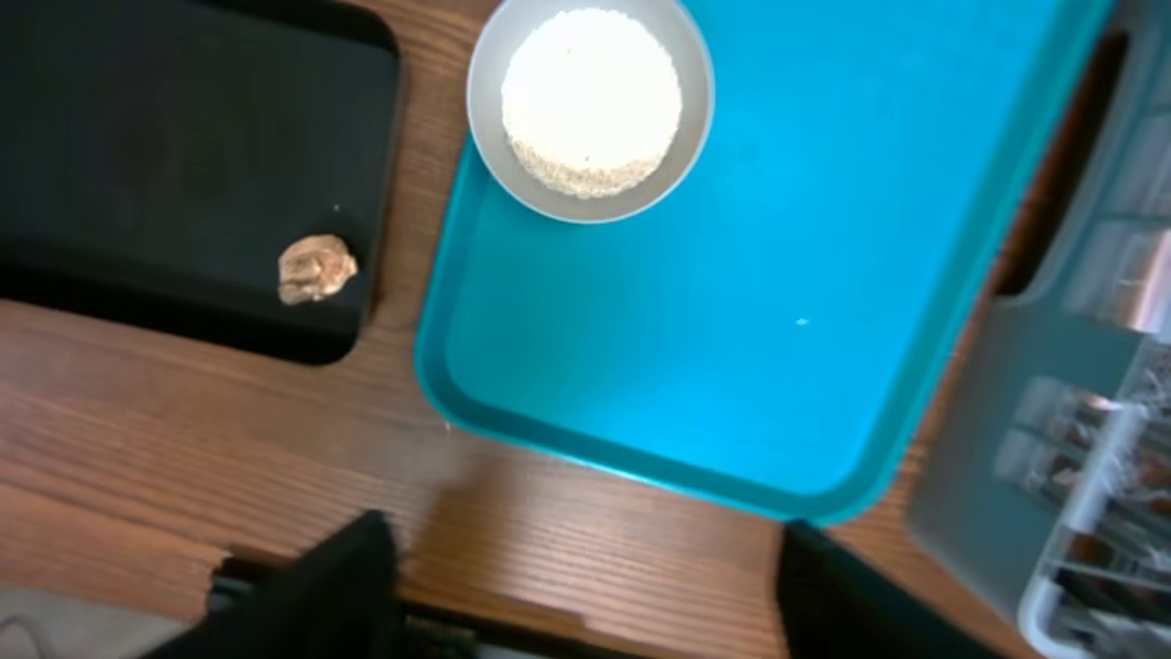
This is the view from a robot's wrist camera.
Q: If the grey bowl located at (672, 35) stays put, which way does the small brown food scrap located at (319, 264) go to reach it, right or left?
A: right
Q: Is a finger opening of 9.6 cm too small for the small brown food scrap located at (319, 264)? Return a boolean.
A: false
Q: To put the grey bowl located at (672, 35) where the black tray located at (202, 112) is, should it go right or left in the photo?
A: left
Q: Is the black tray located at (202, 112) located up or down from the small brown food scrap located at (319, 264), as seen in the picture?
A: up
